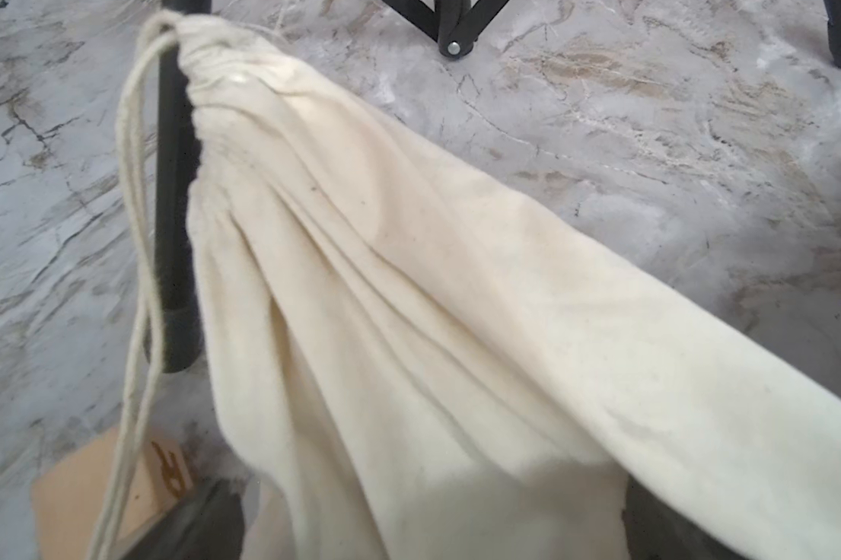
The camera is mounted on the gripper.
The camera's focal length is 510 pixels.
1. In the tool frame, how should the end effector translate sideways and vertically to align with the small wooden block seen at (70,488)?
left by 10.1 centimetres, down by 4.2 centimetres
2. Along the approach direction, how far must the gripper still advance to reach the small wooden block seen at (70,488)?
3.2 centimetres
